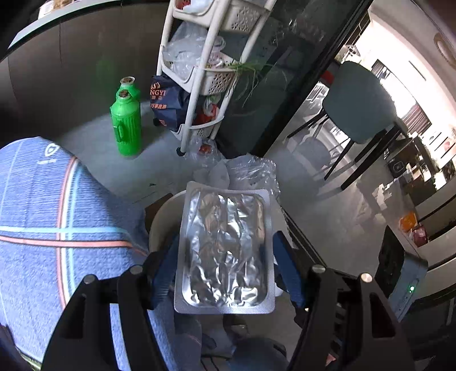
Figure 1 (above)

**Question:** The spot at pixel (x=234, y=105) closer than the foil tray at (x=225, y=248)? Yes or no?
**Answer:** no

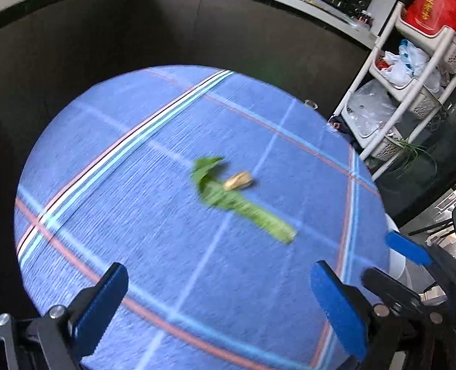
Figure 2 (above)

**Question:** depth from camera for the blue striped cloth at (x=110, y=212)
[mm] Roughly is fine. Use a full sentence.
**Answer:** The scene depth at the blue striped cloth at (x=110, y=212) is 204 mm.

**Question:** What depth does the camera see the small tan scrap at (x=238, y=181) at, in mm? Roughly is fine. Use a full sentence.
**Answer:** The small tan scrap at (x=238, y=181) has a depth from the camera of 262 mm.

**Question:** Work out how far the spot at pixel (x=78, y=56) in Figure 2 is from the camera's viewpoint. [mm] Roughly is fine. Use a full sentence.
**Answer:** In camera coordinates, the spot at pixel (x=78, y=56) in Figure 2 has a depth of 500 mm.

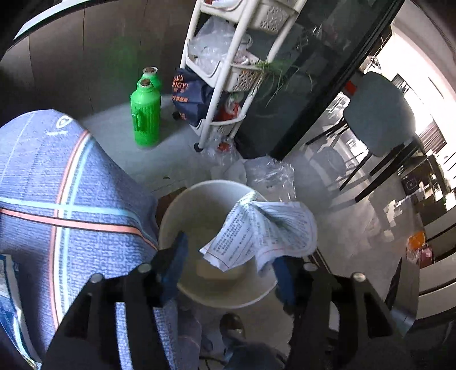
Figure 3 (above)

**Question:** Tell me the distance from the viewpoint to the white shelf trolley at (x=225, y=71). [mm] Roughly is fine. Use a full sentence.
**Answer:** From the lens, the white shelf trolley at (x=225, y=71) is about 502 mm away.

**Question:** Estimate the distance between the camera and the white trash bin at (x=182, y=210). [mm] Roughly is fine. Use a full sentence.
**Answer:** Seen from the camera, the white trash bin at (x=182, y=210) lies at a depth of 283 mm.

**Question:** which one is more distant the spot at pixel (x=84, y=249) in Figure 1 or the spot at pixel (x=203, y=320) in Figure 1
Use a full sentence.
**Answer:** Of the spot at pixel (x=84, y=249) in Figure 1 and the spot at pixel (x=203, y=320) in Figure 1, the one with the larger depth is the spot at pixel (x=203, y=320) in Figure 1.

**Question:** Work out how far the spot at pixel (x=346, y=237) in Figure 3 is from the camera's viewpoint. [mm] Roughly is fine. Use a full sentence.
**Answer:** Measured from the camera, the spot at pixel (x=346, y=237) in Figure 3 is 993 mm away.

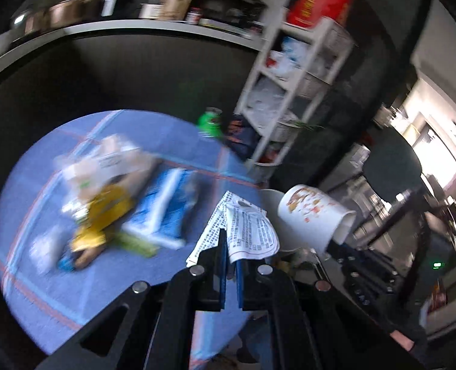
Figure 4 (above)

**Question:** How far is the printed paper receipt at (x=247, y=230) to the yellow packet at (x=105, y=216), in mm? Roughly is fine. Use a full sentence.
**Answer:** The distance separating the printed paper receipt at (x=247, y=230) and the yellow packet at (x=105, y=216) is roughly 213 mm.

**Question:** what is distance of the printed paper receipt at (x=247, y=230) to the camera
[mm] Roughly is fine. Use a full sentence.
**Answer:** The distance from the camera to the printed paper receipt at (x=247, y=230) is 111 mm.

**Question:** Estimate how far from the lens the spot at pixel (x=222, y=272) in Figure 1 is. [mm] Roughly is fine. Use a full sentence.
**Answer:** The distance between the lens and the spot at pixel (x=222, y=272) in Figure 1 is 106 mm.

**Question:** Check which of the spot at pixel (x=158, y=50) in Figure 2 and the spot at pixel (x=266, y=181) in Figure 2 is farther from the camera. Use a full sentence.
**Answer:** Of the spot at pixel (x=158, y=50) in Figure 2 and the spot at pixel (x=266, y=181) in Figure 2, the one with the larger depth is the spot at pixel (x=158, y=50) in Figure 2.

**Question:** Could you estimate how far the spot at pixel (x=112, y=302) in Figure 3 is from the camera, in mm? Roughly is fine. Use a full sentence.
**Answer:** The spot at pixel (x=112, y=302) in Figure 3 appears at a camera distance of 59 mm.

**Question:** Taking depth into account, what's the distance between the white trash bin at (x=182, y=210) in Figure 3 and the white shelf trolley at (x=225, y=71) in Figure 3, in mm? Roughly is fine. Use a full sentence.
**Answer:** The straight-line distance between the white trash bin at (x=182, y=210) in Figure 3 and the white shelf trolley at (x=225, y=71) in Figure 3 is 495 mm.

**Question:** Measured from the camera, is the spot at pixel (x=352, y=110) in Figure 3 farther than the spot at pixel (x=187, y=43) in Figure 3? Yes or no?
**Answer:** yes

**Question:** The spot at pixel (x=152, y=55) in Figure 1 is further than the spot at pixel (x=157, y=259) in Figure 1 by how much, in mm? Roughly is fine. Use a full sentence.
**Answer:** The depth of the spot at pixel (x=152, y=55) in Figure 1 exceeds that of the spot at pixel (x=157, y=259) in Figure 1 by 619 mm.

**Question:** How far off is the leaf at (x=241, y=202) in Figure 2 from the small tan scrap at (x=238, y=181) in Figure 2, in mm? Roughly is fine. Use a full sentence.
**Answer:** A straight line from the small tan scrap at (x=238, y=181) in Figure 2 to the leaf at (x=241, y=202) in Figure 2 would be 25 mm long.

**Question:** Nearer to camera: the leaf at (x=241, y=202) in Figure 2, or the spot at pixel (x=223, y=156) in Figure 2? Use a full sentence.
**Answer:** In the depth comparison of the leaf at (x=241, y=202) in Figure 2 and the spot at pixel (x=223, y=156) in Figure 2, the closer one is the leaf at (x=241, y=202) in Figure 2.

